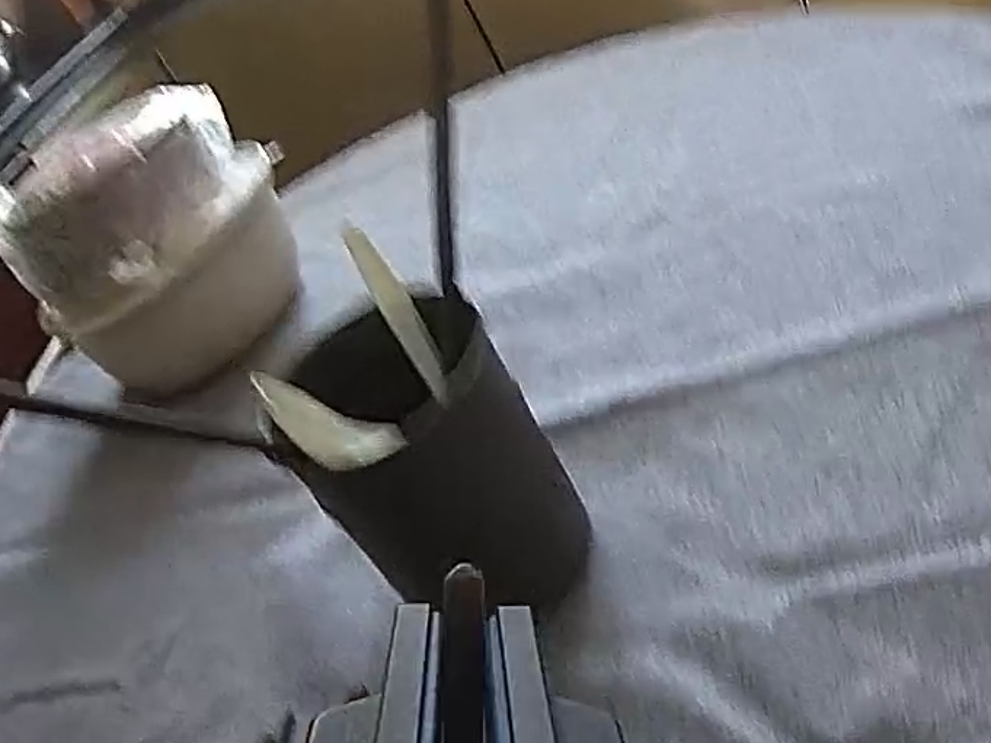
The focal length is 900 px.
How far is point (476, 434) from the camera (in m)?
0.261
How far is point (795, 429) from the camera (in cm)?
31.1
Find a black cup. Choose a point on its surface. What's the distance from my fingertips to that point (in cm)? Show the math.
Where the fingertips would meet: at (460, 642), depth: about 12.9 cm
Black cup: at (473, 488), depth: about 26.7 cm
Ahead = object depth - fingertip depth = 26.7 - 12.9 = 13.8 cm
Right of the fingertips: about 0.5 cm
Down from the fingertips: about -0.9 cm
Straight-line distance = sqrt(ahead^2 + right^2 + down^2) = sqrt(13.8^2 + 0.5^2 + (-0.9)^2) = 13.8 cm
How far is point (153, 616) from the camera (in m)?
0.404
